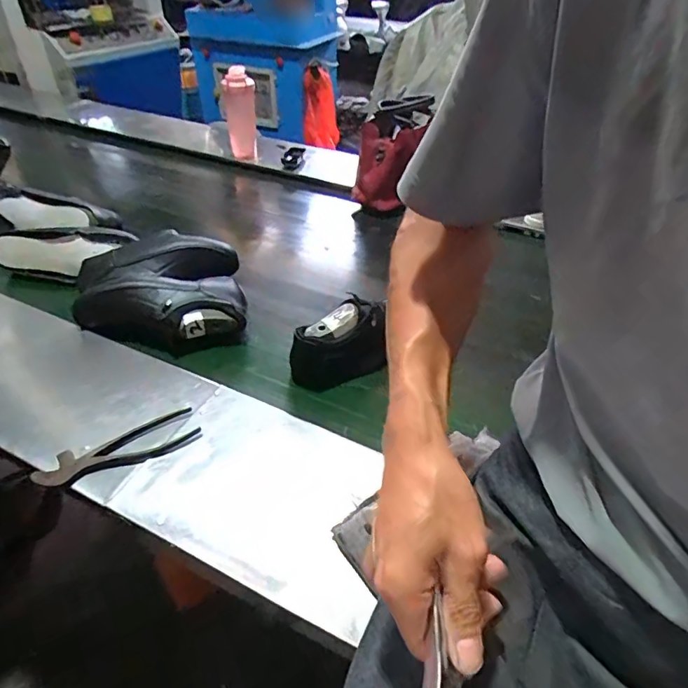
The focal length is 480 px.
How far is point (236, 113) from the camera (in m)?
1.345
